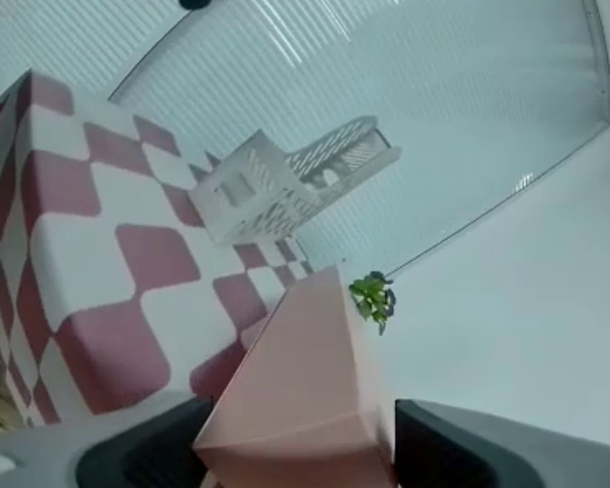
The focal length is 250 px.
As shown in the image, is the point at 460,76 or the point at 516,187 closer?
the point at 460,76

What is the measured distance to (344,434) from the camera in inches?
2.11

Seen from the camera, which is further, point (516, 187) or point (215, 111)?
point (516, 187)

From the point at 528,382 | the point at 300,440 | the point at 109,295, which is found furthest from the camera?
the point at 528,382

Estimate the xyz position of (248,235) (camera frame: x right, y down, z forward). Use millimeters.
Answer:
(-80, -13, 354)

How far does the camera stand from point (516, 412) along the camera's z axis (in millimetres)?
539

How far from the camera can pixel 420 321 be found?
962 mm

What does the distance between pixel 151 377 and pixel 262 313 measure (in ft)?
0.568

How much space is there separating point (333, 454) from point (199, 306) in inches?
7.52

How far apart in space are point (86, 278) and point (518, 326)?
113.5cm

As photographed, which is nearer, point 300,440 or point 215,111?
point 300,440

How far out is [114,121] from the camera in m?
0.256

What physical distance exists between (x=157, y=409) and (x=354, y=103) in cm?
80.5

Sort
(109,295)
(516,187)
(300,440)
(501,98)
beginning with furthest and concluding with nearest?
(516,187) → (501,98) → (109,295) → (300,440)

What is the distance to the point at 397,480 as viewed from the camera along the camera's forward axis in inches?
2.38

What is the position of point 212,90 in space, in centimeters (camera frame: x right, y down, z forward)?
(-25.4, -43.3, 63.0)

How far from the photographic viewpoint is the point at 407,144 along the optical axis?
757mm

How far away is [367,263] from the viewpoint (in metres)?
0.938

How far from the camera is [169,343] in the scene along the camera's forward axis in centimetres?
16.2

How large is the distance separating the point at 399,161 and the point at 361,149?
13.22 inches

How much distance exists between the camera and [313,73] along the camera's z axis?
25.23 inches

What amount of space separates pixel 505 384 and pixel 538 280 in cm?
44.0

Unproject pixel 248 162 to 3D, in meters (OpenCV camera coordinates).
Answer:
(-0.066, -0.097, 0.291)
